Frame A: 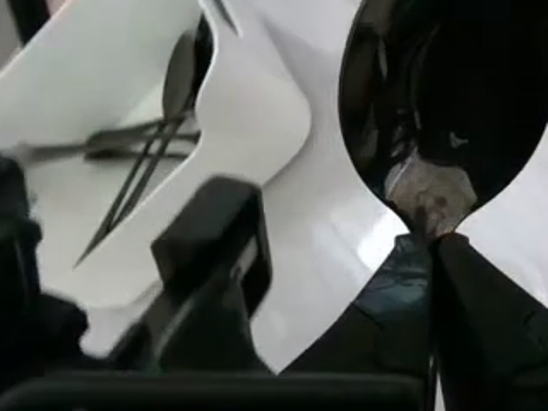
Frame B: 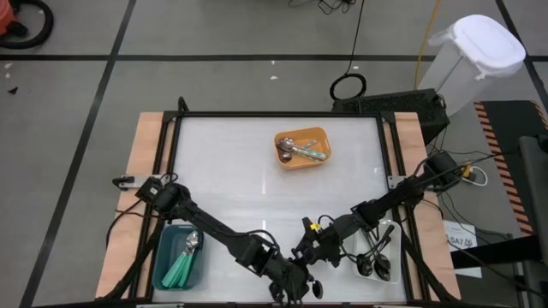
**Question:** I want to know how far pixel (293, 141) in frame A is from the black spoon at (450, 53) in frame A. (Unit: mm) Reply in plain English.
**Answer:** Looks like 217mm.

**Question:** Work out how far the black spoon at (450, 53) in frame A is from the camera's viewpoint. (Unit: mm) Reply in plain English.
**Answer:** Its depth is about 93mm.

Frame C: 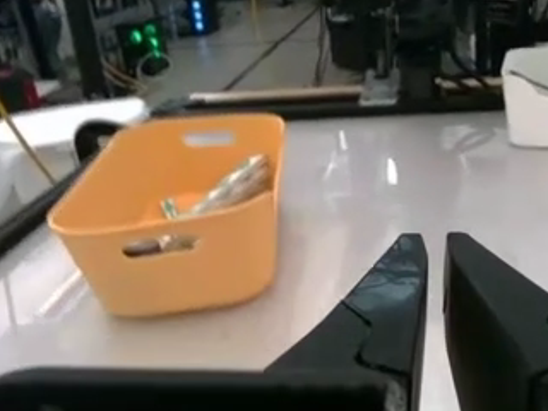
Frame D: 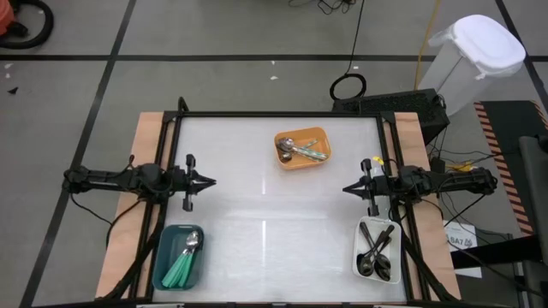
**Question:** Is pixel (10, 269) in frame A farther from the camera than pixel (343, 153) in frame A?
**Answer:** No

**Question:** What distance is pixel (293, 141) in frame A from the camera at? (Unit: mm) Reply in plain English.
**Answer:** The depth is 309mm.

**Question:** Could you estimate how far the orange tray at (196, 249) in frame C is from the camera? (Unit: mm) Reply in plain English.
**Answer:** Looks like 368mm.

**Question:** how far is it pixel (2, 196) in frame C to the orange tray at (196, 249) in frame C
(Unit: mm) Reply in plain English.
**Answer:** approx 1488mm

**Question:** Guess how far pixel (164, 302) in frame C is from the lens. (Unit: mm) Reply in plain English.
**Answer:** About 392mm.

